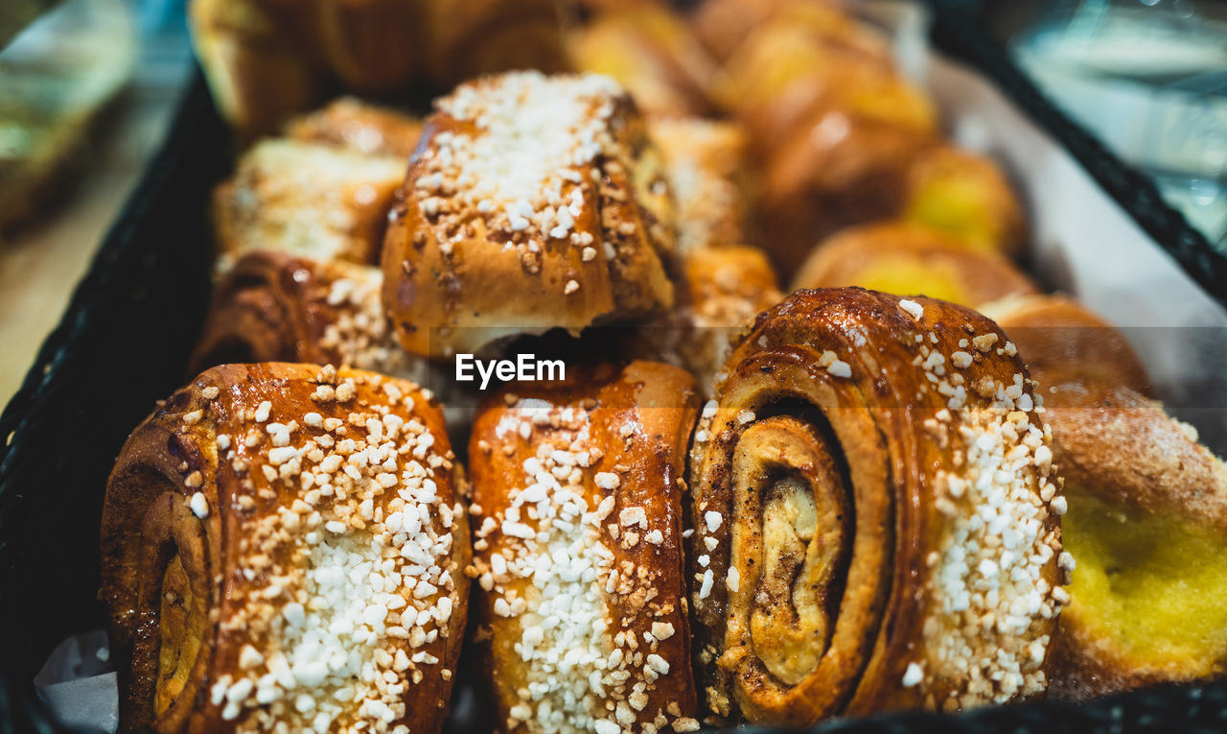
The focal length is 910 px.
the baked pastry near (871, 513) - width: 8.0 centimetres
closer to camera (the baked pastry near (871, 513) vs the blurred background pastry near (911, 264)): The baked pastry
